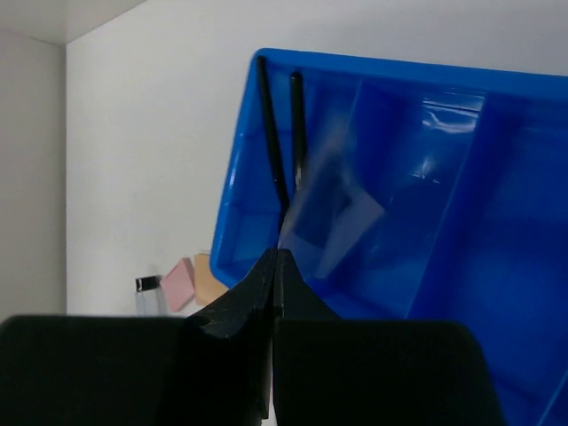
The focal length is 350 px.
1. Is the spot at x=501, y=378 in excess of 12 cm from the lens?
yes
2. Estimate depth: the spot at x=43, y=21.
approx. 64.5 cm
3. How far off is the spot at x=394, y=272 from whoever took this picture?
approx. 29.0 cm
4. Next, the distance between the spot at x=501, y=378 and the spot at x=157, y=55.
approx. 56.7 cm
